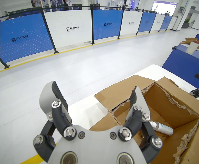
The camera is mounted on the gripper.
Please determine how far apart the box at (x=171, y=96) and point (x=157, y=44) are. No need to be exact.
3.9 m
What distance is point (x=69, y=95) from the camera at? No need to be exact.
1.3 m
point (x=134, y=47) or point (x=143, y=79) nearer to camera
Point (x=143, y=79)
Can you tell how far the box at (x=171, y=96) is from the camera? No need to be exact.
0.3 m
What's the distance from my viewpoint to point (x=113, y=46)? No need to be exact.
2.8 m
